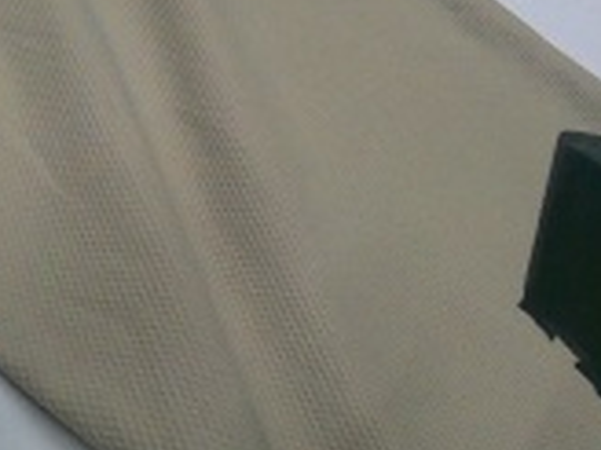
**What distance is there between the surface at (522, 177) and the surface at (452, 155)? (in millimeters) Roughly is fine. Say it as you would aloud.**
Fifteen millimetres

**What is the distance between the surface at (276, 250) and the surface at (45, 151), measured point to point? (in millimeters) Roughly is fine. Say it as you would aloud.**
Forty-seven millimetres

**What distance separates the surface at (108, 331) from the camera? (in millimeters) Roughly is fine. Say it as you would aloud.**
One hundred twenty-six millimetres

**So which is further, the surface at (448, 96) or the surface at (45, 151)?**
The surface at (448, 96)

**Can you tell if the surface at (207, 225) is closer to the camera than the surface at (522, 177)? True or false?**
True

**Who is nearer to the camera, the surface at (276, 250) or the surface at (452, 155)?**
The surface at (276, 250)

